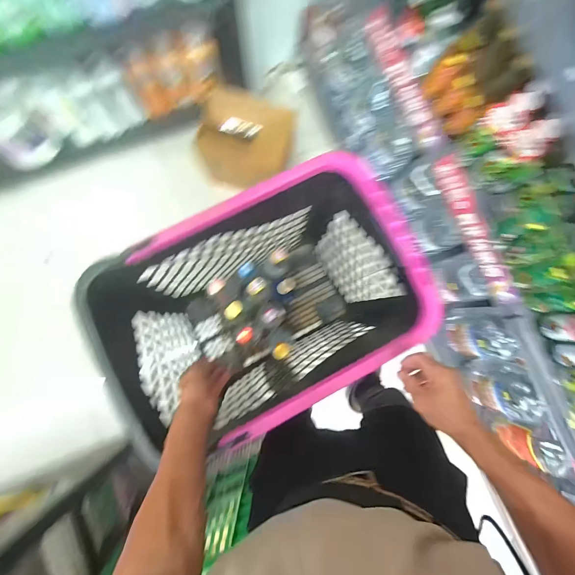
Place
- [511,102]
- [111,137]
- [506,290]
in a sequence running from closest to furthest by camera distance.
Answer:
[511,102], [506,290], [111,137]

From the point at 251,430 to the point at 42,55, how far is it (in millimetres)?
1104

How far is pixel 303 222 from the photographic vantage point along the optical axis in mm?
779

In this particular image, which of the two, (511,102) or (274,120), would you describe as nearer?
(511,102)

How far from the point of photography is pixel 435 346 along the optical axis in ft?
3.77

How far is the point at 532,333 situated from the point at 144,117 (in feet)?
4.66

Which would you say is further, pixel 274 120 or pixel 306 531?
pixel 274 120

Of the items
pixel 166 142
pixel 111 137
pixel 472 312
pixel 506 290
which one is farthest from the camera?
pixel 166 142

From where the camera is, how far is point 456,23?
0.67 m

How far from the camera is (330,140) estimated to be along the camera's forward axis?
1354 millimetres

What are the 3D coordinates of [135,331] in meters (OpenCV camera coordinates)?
(-0.311, 0.091, 0.613)

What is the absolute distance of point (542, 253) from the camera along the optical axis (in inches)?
27.02

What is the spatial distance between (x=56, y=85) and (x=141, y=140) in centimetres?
31.1

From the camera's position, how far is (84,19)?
780mm

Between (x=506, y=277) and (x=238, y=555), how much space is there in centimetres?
83.1

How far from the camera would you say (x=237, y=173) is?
3.784 feet

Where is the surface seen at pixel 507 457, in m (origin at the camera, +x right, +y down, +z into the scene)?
(0.250, 0.193, 0.342)

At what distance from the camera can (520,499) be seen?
1.055 feet

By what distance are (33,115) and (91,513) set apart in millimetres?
1204

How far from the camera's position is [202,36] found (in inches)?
38.10

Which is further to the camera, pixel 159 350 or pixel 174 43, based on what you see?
pixel 174 43

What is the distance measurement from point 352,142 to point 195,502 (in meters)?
1.10

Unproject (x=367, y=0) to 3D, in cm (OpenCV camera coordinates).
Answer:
(22.9, -82.4, 86.2)
